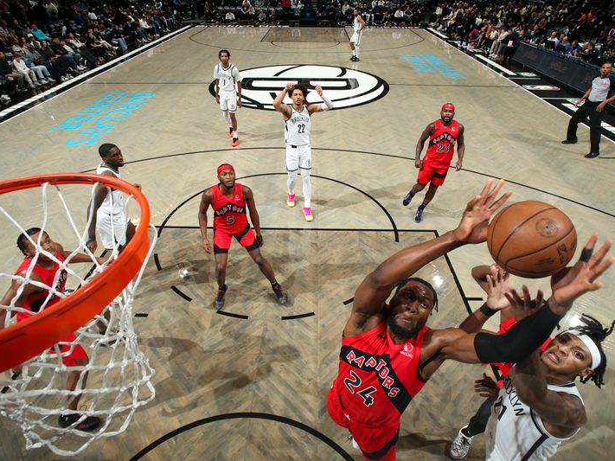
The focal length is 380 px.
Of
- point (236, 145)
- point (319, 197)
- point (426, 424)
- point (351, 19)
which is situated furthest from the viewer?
point (351, 19)

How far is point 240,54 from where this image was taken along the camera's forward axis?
15.4m

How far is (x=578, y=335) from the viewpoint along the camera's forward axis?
2211 millimetres

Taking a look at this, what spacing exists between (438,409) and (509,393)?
42.5 inches

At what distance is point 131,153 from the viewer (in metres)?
7.59

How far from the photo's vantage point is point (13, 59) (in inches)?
445

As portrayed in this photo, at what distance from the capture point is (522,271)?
1964 mm

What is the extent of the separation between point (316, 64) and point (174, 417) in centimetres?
1316

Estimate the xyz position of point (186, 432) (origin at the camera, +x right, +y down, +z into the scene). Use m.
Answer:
(-0.99, 1.64, 3.09)

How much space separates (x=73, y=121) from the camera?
363 inches

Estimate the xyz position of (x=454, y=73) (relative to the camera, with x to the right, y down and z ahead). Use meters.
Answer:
(5.13, -5.49, 13.24)

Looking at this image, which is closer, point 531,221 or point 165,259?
point 531,221

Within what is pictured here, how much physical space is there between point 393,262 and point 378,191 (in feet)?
15.5

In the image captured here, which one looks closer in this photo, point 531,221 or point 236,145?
point 531,221

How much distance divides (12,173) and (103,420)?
5.73 metres

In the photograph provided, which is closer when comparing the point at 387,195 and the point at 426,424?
the point at 426,424

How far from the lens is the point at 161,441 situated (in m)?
3.03

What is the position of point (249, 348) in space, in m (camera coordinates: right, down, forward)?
(-0.58, 1.18, 3.78)

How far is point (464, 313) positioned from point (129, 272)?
3437 millimetres

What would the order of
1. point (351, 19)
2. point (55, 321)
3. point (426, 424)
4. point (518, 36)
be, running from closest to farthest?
point (55, 321), point (426, 424), point (518, 36), point (351, 19)

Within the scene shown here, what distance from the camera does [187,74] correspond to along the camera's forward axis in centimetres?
1276

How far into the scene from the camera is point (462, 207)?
5.98 m

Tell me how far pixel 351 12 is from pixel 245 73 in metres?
14.1
